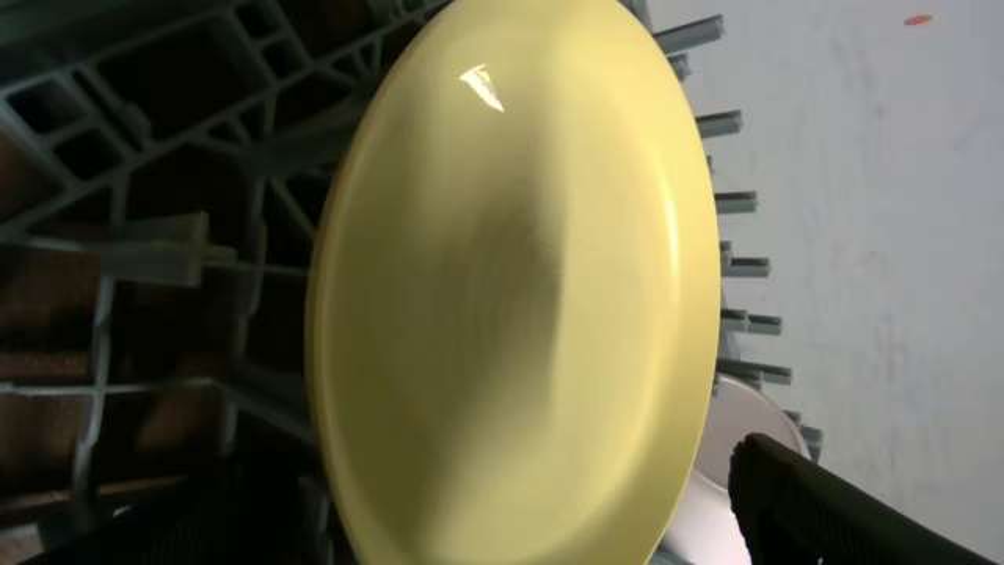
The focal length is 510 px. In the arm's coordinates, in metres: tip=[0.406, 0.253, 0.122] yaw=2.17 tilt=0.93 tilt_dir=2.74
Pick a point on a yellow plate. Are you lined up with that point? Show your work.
Yellow plate: pixel (513, 300)
Spot straight below the gripper: (380, 422)
Gap right in the picture ≈ 0.047 m
Gap up in the picture ≈ 0.027 m
Picture right, in the arm's axes = (cos(yaw), sin(yaw)) = (cos(2.17), sin(2.17)) = (-0.564, 0.826)
Picture up, in the arm's axes = (-sin(yaw), cos(yaw)) = (-0.826, -0.564)
Move = gap right × picture right + gap up × picture up = 0.047 × (-0.564, 0.826) + 0.027 × (-0.826, -0.564) = (-0.049, 0.024) m
New position = tip + move = (0.406, 0.253) + (-0.049, 0.024) = (0.357, 0.277) m
Length of the move = √((-0.049)² + 0.024²) = 0.055 m
Lined up (within 0.02 m)? 0.055 ≥ 0.02, so no
